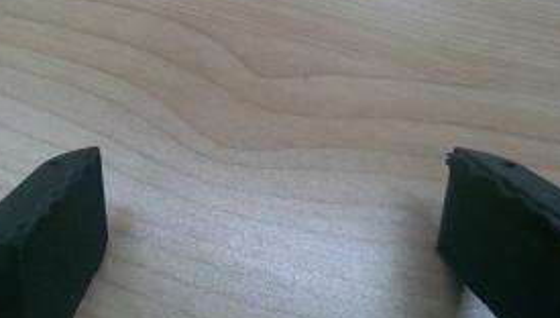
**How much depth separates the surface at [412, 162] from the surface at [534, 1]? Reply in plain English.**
Relative to the surface at [412, 162], the surface at [534, 1] is further back by 3.0 centimeters.

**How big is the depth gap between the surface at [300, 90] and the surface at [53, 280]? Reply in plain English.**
The depth gap between the surface at [53, 280] and the farther surface at [300, 90] is 5.9 centimeters.

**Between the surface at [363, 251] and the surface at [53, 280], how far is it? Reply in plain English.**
The vector from the surface at [53, 280] to the surface at [363, 251] has a length of 6.8 centimeters.

